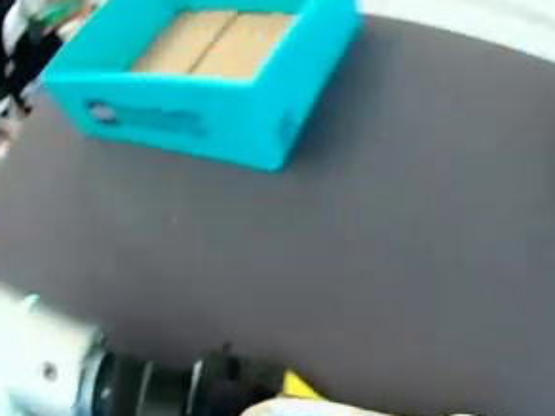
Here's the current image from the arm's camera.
the depth at the spot at (172, 135)?
[a] 50 cm [b] 28 cm

a

what is distance of the spot at (263, 166) to the camera
[a] 83 cm [b] 47 cm

b

Is the camera closer to the spot at (363, 46) than to the spot at (415, 170)?
[a] No [b] Yes

a

What's the z-distance of the spot at (234, 320) from the camera?
[a] 20 cm [b] 41 cm

b

which one is more distant the spot at (312, 166) or the spot at (517, 268)
[a] the spot at (517, 268) [b] the spot at (312, 166)

b

How much is the distance from the spot at (363, 46) to the spot at (312, 166)?
[a] 93 cm [b] 58 cm [c] 36 cm [d] 23 cm

d

